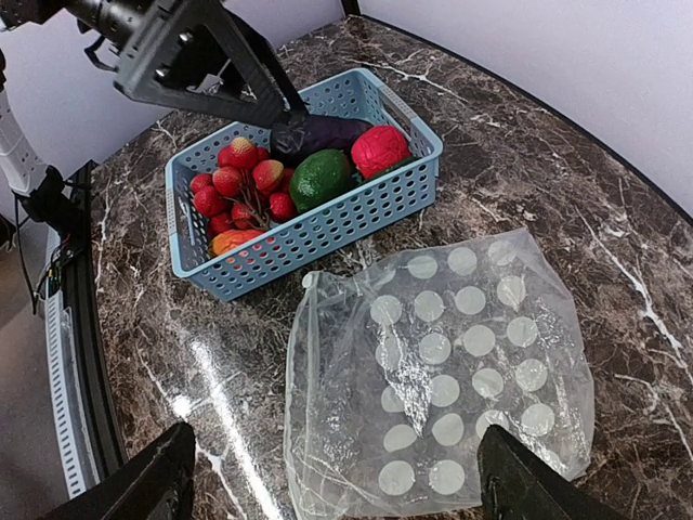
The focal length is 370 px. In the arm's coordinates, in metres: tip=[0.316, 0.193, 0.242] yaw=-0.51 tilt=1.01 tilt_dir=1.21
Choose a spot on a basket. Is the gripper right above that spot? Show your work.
Basket: pixel (381, 200)
Where the gripper would land: (402, 458)
Gap right in the picture ≈ 0.001 m
Gap up in the picture ≈ 0.239 m
Picture right, in the arm's axes = (cos(yaw), sin(yaw)) = (cos(-0.51), sin(-0.51)) = (0.873, -0.488)
Picture up, in the arm's axes = (-sin(yaw), cos(yaw)) = (0.488, 0.873)
Move = gap right × picture right + gap up × picture up = 0.001 × (0.873, -0.488) + 0.239 × (0.488, 0.873) = (0.118, 0.208) m
Target = tip + move = (0.316, 0.193) + (0.118, 0.208) = (0.434, 0.401) m
Length of the move = √(0.118² + 0.208²) = 0.239 m
Lined up (within 0.02 m)? 0.239 ≥ 0.02, so no
